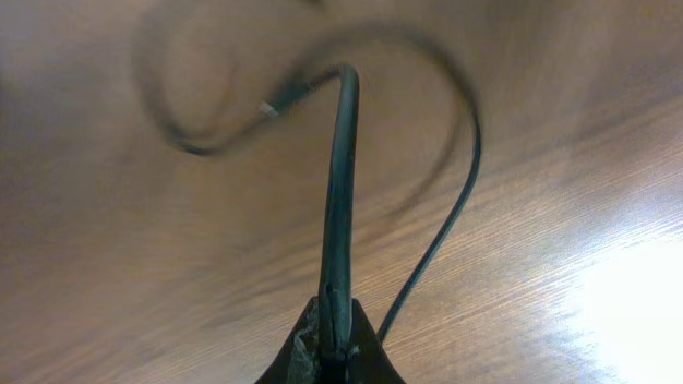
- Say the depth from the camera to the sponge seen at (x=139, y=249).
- I don't see the sponge anywhere in the frame.
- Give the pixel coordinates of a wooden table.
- (x=111, y=278)
